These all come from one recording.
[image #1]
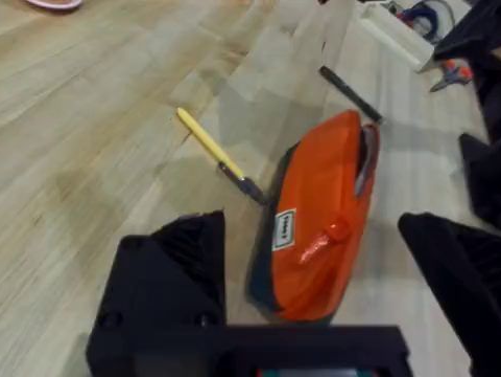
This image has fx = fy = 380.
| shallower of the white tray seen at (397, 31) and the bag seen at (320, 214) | bag |
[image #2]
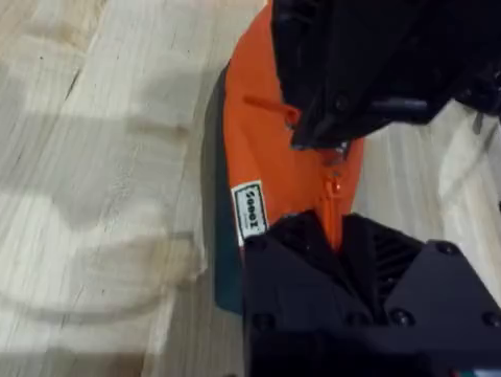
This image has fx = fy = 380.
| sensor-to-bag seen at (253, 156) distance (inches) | 8.4 |
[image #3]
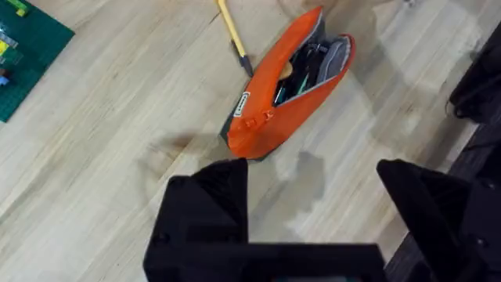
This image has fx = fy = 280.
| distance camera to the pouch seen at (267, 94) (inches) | 13.5 |
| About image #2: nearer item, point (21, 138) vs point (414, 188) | point (21, 138) |
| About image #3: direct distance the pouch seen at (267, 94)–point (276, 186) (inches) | 6.1 |
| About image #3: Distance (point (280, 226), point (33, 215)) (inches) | 13.8 |
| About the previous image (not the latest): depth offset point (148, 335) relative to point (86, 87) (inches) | -2.3 |
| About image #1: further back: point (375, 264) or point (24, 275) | point (375, 264) |
